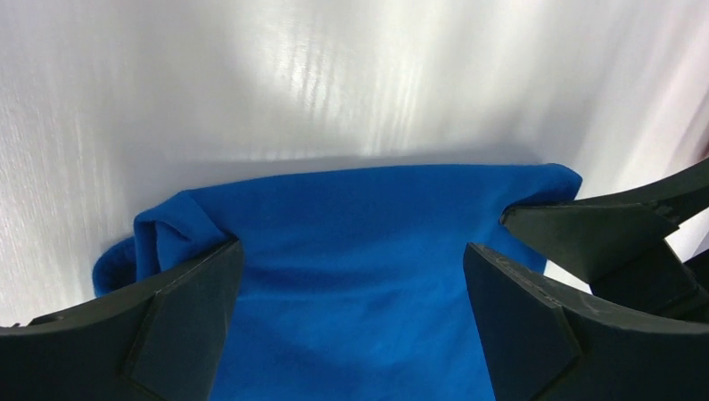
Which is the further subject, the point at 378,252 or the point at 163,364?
the point at 378,252

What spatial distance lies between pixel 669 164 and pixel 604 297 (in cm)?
20.6

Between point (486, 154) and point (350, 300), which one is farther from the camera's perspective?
point (486, 154)

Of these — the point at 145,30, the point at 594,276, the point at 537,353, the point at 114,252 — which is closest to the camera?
the point at 537,353

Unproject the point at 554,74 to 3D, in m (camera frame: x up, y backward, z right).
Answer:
(0.069, -0.209, 0.110)

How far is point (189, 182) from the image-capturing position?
0.454 feet

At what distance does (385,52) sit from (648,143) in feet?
0.896

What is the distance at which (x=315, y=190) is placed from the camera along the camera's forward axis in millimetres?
155

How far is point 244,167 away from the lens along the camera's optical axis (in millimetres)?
146

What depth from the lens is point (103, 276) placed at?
0.437ft

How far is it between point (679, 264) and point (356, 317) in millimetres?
174

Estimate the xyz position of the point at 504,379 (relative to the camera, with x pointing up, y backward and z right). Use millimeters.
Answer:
(-51, -108, 42)

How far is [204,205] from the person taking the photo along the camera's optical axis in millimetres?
136

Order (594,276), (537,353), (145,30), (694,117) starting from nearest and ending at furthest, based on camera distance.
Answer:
1. (537,353)
2. (145,30)
3. (594,276)
4. (694,117)

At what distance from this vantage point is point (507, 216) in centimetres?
22.6

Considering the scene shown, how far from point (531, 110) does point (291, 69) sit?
0.143 m

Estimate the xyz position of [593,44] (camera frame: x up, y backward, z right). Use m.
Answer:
(0.088, -0.213, 0.135)

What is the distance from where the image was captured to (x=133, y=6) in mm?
107

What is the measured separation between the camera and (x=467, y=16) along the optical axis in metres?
0.163

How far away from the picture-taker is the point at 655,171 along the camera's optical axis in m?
0.339

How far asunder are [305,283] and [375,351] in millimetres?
71

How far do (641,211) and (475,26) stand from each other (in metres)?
0.138

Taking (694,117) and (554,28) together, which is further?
(694,117)
